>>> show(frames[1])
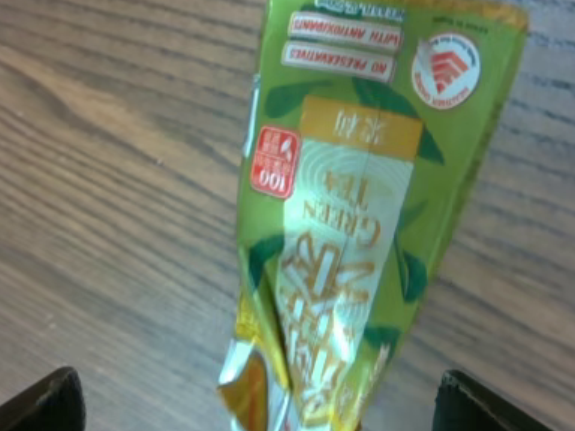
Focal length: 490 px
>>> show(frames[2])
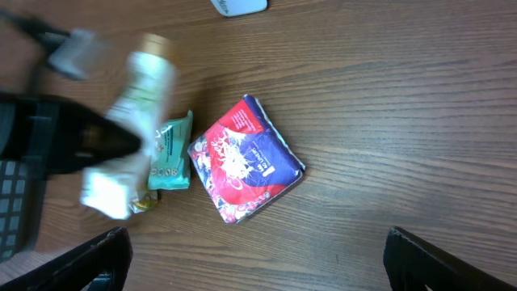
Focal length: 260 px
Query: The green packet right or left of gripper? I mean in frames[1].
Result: right
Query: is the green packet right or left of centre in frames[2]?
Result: left
